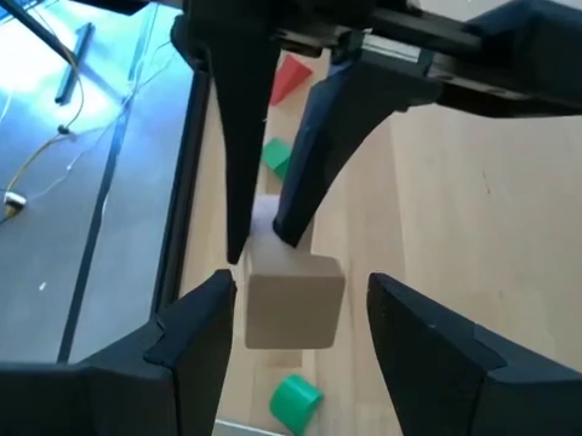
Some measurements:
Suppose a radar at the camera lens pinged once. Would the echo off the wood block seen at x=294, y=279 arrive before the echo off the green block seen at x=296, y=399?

yes

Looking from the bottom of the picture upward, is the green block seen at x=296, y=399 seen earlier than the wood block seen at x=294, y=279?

yes

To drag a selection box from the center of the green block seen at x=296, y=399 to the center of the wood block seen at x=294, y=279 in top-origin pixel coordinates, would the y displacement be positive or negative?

negative

